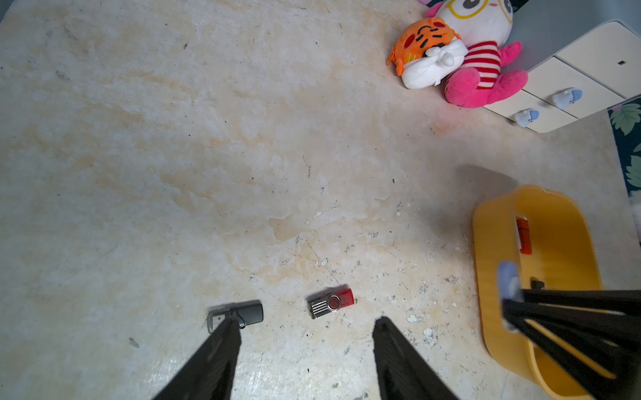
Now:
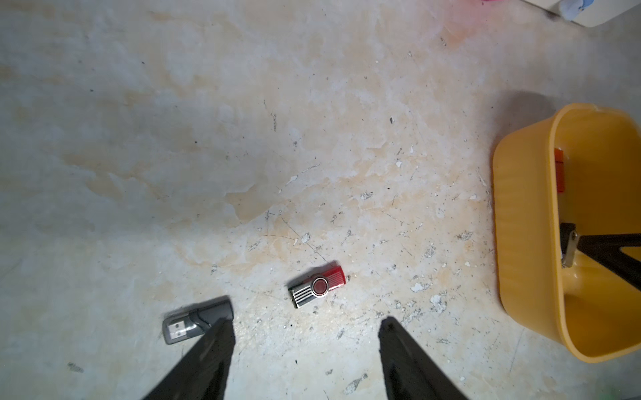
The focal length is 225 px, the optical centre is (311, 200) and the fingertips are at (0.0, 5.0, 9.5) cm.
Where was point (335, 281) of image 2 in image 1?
[345, 300]
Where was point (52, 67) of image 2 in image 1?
[168, 118]
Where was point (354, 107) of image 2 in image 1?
[367, 168]
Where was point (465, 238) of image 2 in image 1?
[452, 282]
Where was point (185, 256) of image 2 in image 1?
[232, 262]
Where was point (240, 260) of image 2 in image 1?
[273, 272]
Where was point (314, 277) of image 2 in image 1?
[329, 294]
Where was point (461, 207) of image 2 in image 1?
[448, 255]
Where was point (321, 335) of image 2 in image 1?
[331, 348]
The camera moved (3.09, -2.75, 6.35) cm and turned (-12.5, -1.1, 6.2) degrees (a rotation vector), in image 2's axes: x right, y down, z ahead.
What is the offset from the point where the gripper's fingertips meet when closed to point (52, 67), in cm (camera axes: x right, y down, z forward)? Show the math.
Same point in image 1: (168, 118)
Lens distortion: small
Corrected for the turn = (168, 118) rotated by (12.5, 1.1, -6.2) degrees = (148, 76)
Parallax in x = 148 - 52 = 96 px
Pixels from centre = 148 - 311 = -163 px
Depth = (focal length * move right - pixels from centre * move ahead) / parallax = (225 * 3.09 - (-163) * 6.35) / 96 = (695.25 - (-1035.05)) / 96 = 1730.3 / 96 = 18.0 cm
Right of the camera ≈ -20.8 cm
Down from the camera ≈ -10.0 cm
From the fingertips = (right, down, depth) - fingertips = (-20.8, -10.0, 18.0) - (0.0, 5.0, 9.5) = (-20.8, -15.0, 8.5) cm
Would the fingertips close on that exact spot? no
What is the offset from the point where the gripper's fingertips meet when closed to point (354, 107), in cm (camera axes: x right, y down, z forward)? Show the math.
Same point in image 1: (367, 168)
Lens distortion: small
Corrected for the turn = (367, 168) rotated by (12.5, 1.1, -6.2) degrees = (368, 109)
Parallax in x = 368 - 354 = 14 px
Pixels from centre = 368 - 311 = 57 px
Depth = (focal length * move right - pixels from centre * move ahead) / parallax = (225 * 3.09 - 57 * 6.35) / 14 = (695.25 - 361.95) / 14 = 333.3 / 14 = 23.8 cm
Right of the camera ≈ 4.5 cm
Down from the camera ≈ -9.3 cm
From the fingertips = (right, down, depth) - fingertips = (4.5, -9.3, 23.8) - (0.0, 5.0, 9.5) = (4.5, -14.3, 14.3) cm
Would the fingertips close on that exact spot? no
